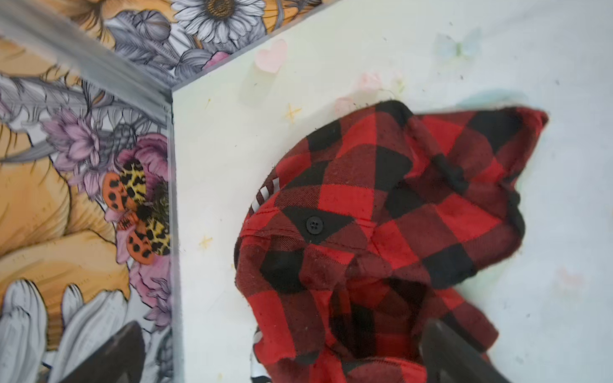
<question>Is it the case that the metal corner post near (66, 48) lies farther from the camera than the point at (588, 221)? True or false?</question>
<answer>True</answer>
<question>Estimate, in the real 3D scene, the distance from the point at (210, 340) to the metal corner post near (66, 48).</question>
<answer>Approx. 16.1 in</answer>
<question>From this vantage point, how far off is the point at (210, 340)?</question>
<answer>Approx. 13.8 in</answer>
<question>The point at (261, 68) is how far from the camera?</question>
<answer>Approx. 15.8 in</answer>
<question>Camera-to-point at (340, 197) range?</question>
<answer>Approx. 8.5 in</answer>
<question>How much farther from the camera is the point at (117, 54) than the point at (51, 328)?</question>
<answer>Approx. 5.0 in</answer>
<question>What depth would a depth sensor at the camera report for the point at (287, 267)?</question>
<answer>Approx. 8.2 in</answer>
